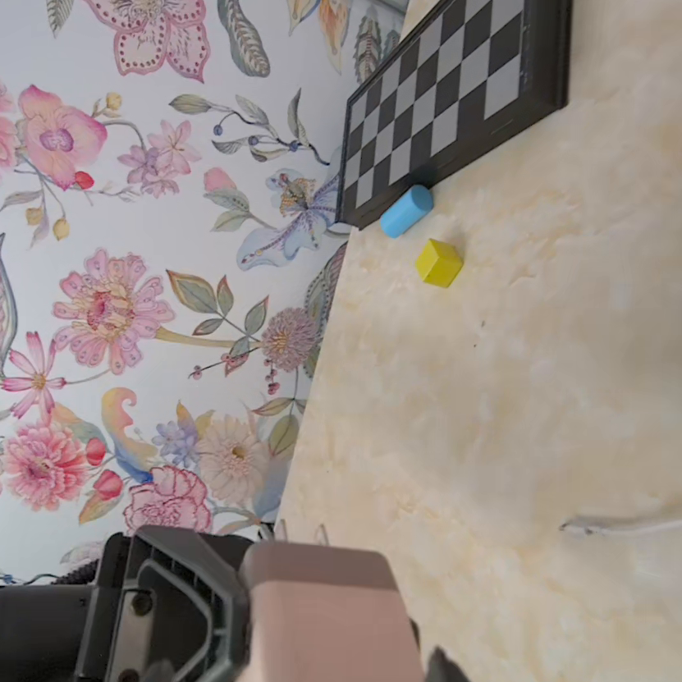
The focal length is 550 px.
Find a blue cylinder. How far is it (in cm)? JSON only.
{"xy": [415, 203], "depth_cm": 56.4}
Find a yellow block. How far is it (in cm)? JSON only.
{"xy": [437, 265], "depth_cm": 51.2}
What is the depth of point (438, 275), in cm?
52.1
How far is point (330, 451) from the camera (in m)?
0.710
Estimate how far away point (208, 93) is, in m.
0.697
